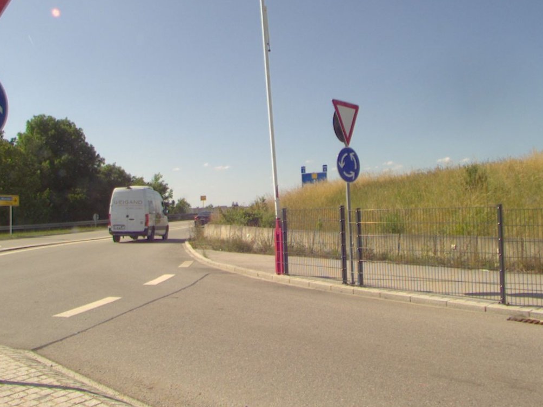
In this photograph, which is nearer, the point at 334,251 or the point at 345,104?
the point at 345,104

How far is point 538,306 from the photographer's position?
7605mm

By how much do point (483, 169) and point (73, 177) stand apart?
51300mm

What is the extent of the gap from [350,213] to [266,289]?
40.2 feet

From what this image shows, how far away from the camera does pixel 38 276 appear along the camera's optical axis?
11.2 metres

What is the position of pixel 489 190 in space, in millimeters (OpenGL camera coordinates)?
(7487, 451, -18780)

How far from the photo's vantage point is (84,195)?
6015 centimetres

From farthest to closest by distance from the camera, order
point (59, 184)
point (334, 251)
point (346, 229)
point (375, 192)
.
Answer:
1. point (59, 184)
2. point (375, 192)
3. point (346, 229)
4. point (334, 251)

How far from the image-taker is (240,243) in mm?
17466

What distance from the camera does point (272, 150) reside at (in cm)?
1082

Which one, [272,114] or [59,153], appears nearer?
[272,114]

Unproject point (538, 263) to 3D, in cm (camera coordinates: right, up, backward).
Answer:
(557, -121, -1151)

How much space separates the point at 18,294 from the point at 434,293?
6.82m

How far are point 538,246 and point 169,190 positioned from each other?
64.3 metres

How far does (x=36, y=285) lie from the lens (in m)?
9.82

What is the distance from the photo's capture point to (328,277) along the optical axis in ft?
35.4

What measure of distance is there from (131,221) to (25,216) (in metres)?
27.8

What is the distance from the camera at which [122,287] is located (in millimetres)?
9580

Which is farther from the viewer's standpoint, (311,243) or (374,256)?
(311,243)

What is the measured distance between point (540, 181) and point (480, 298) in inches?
542

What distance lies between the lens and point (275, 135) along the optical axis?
35.7ft

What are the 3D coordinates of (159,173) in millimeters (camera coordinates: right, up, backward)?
(-15472, 3984, -72118)

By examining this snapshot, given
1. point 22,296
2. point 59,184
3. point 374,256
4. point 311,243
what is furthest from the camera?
point 59,184
